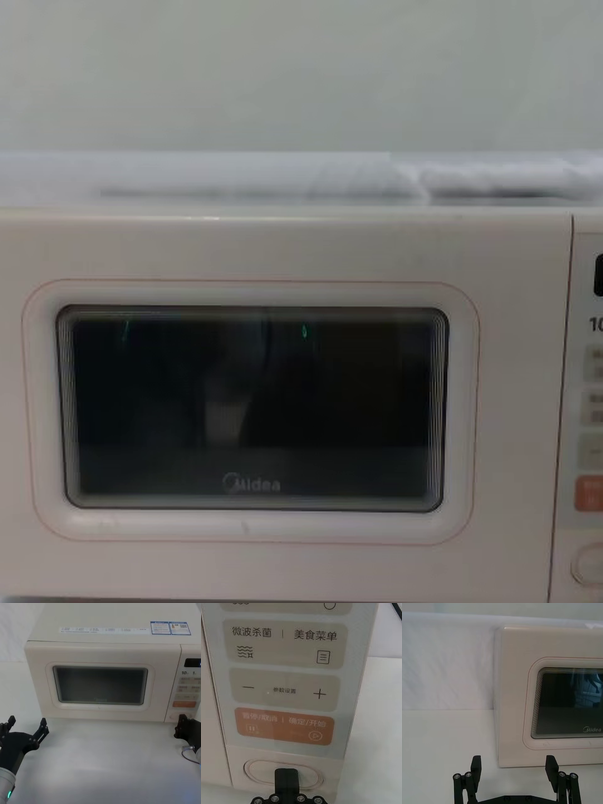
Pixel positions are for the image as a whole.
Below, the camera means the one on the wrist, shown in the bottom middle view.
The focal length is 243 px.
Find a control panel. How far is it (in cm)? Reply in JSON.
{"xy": [284, 653], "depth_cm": 11.9}
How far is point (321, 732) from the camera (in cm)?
14.3
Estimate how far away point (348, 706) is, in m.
0.13
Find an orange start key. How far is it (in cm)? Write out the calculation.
Pixel: (284, 725)
Endpoints: (236, 721), (332, 732)
Size in the image = sqrt((332 - 236)^2 + (732 - 721)^2) = 97 px
True size: about 5.9 cm
Distance = focal length * true size / size in the image = 243 * 5.9 / 97 = 14.8 cm
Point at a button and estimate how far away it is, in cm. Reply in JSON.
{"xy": [262, 771], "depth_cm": 17.4}
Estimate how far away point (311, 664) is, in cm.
11.9
